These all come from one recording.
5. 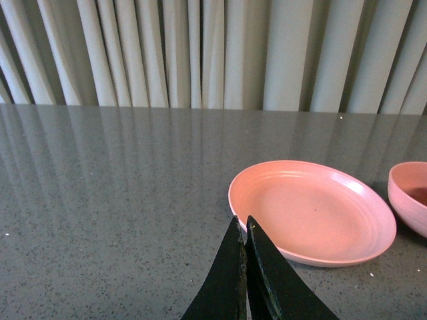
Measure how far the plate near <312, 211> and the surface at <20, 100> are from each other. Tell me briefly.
807 millimetres or so.
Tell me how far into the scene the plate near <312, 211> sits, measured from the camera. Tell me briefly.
The camera is 346 millimetres from the plate near <312, 211>.
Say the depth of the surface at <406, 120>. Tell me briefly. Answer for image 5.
It's 686 millimetres away.
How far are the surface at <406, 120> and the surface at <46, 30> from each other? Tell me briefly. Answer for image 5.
roughly 928 millimetres
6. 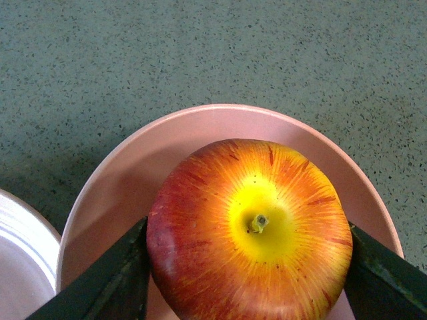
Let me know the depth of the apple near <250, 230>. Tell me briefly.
About 78 millimetres.
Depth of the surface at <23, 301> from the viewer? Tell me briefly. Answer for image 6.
It's roughly 130 millimetres from the lens.
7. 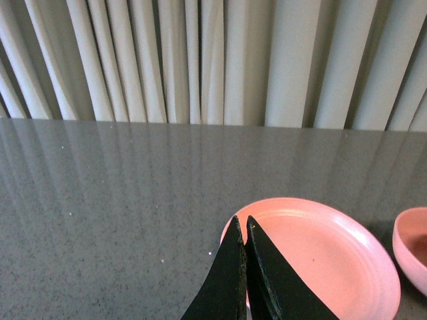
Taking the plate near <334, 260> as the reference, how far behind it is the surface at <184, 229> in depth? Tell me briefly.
Roughly 51 millimetres.
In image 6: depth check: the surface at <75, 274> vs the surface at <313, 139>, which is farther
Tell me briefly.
It would be the surface at <313, 139>.
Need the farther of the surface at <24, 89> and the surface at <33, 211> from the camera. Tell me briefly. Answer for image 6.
The surface at <24, 89> is deeper.
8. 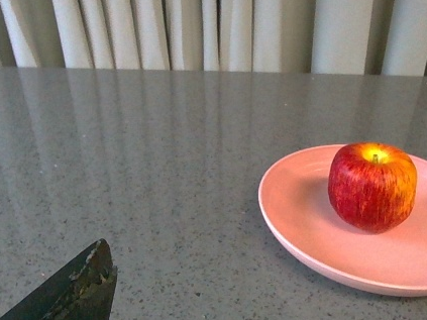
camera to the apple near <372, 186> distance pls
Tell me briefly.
Roughly 296 millimetres.
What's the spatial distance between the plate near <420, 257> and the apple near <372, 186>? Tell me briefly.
71 millimetres or so.
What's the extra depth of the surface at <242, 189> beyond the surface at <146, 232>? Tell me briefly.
56 millimetres more distance.
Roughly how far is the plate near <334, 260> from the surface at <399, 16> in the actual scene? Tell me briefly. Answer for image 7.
The distance is about 520 millimetres.
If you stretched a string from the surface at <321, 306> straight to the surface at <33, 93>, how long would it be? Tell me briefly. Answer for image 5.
My estimate is 874 millimetres.
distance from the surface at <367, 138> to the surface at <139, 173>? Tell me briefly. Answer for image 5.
Estimated: 488 millimetres.
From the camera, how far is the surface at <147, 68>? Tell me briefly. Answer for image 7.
It's roughly 625 millimetres from the lens.
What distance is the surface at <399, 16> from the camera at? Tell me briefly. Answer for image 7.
The surface at <399, 16> sits about 532 millimetres away.
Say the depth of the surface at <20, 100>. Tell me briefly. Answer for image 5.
Approximately 736 millimetres.
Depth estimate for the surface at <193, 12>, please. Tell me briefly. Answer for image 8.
I'd say 690 millimetres.
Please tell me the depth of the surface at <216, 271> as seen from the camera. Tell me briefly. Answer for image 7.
Depth: 70 millimetres.
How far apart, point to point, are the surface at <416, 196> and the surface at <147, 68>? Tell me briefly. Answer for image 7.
I get 603 millimetres.
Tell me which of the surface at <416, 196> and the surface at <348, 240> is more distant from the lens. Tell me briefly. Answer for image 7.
The surface at <416, 196>, I'd say.
